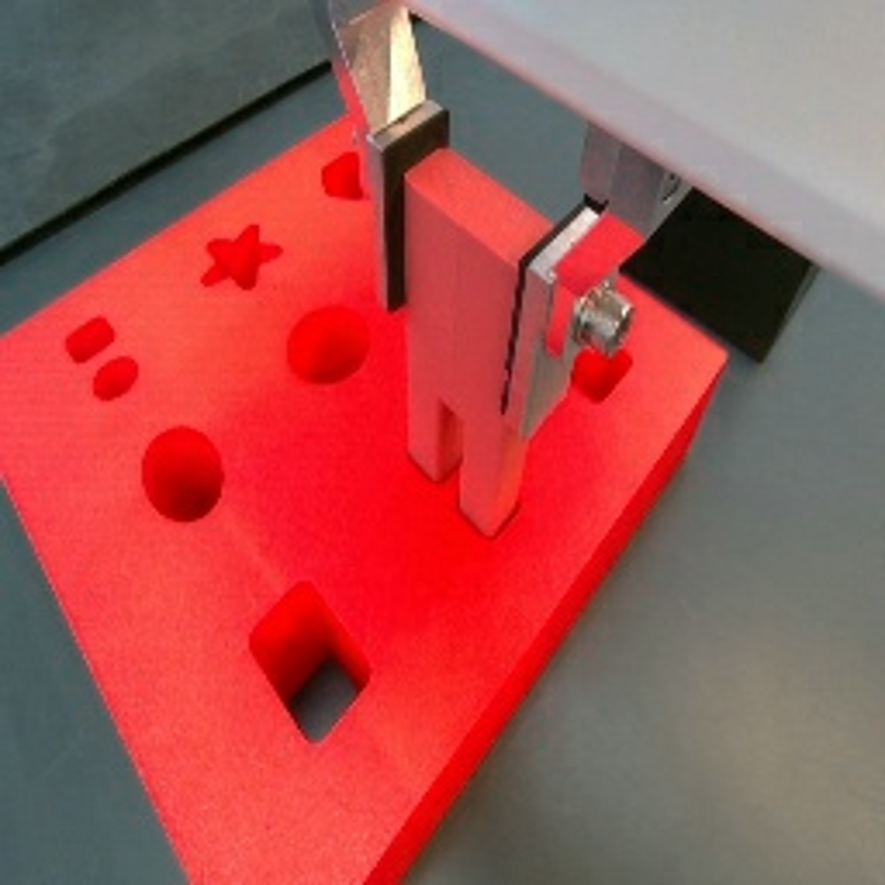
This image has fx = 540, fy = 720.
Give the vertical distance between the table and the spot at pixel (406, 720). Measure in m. 0.048
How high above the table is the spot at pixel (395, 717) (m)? 0.049
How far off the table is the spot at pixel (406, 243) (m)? 0.120
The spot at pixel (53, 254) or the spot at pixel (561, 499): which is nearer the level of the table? spot at pixel (53, 254)
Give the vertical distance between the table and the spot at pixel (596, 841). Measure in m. 0.000
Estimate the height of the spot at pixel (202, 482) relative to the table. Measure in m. 0.024
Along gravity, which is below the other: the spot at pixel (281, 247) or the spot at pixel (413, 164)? spot at pixel (281, 247)
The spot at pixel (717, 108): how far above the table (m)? 0.172
